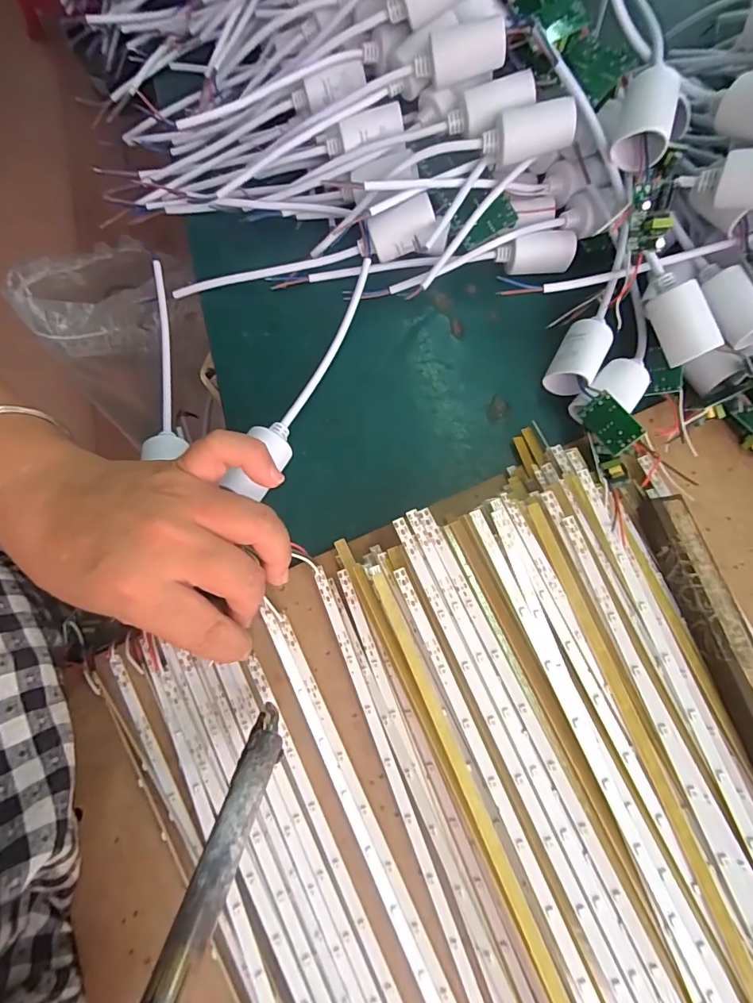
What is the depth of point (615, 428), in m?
0.266
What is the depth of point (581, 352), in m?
0.281
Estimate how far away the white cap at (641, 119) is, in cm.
26.3
